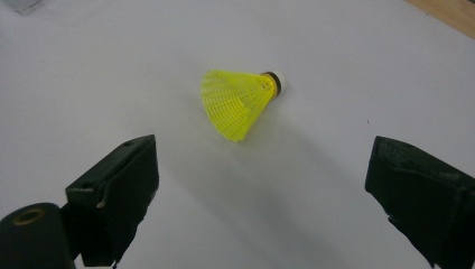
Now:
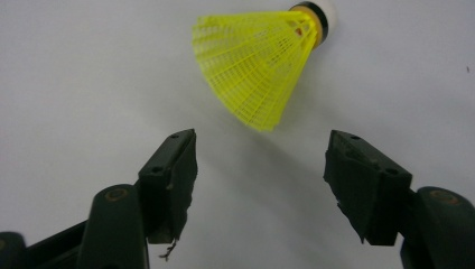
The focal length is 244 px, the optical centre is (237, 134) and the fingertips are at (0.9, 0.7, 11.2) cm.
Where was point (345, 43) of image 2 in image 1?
[293, 98]
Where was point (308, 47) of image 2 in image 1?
[268, 96]
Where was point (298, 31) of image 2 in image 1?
[263, 87]
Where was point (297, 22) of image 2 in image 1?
[263, 82]
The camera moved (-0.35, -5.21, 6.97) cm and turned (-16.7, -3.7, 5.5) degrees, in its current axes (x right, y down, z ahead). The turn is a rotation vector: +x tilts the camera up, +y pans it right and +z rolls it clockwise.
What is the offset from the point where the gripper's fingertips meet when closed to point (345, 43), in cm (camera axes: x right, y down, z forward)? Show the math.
In image 1: (293, 98)
Lens distortion: small
With the camera's turn undone = (293, 98) rotated by (16.7, 3.7, -5.5) degrees = (308, 11)
Disparity in x = 308 - 345 = -37 px
Pixels from centre = 308 - 237 = 71 px
Depth = (focal length * move right - pixels from centre * move ahead) / disparity = (244 * (-0.35) - 71 * 6.97) / (-37) = (-85.4 - 494.87) / (-37) = -580.27 / (-37) = 15.7 cm
Right of the camera = (x - centre x) * depth / focal length = (345 - 237) * 15.7 / 244 = 6.9 cm
Down from the camera = (y - centre y) * depth / focal length = (43 - 134) * 15.7 / 244 = -5.9 cm
From the fingertips = (right, down, depth) - fingertips = (6.9, -5.9, 15.7) - (0.9, 0.7, 11.2) = (6.0, -6.6, 4.5) cm
If I closed now, would that point be between the fingertips? no
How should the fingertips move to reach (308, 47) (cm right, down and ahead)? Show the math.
In image 1: (268, 96)
Lens distortion: small
With the camera's turn undone = (268, 96) rotated by (16.7, 3.7, -5.5) degrees = (280, 12)
Disparity in y = 12 - 47 = -35 px
Pixels from centre = 12 - 134 = -122 px
Depth = (focal length * move down - pixels from centre * move ahead) / disparity = (244 * (-5.21) - (-122) * 6.97) / (-35) = (-1271.24 - (-850.34)) / (-35) = -420.9 / (-35) = 12.0 cm
Right of the camera = (x - centre x) * depth / focal length = (308 - 237) * 12.0 / 244 = 3.5 cm
Down from the camera = (y - centre y) * depth / focal length = (47 - 134) * 12.0 / 244 = -4.3 cm
From the fingertips = (right, down, depth) - fingertips = (3.5, -4.3, 12.0) - (0.9, 0.7, 11.2) = (2.6, -5.0, 0.8) cm
If I closed now, would that point be between the fingertips? no
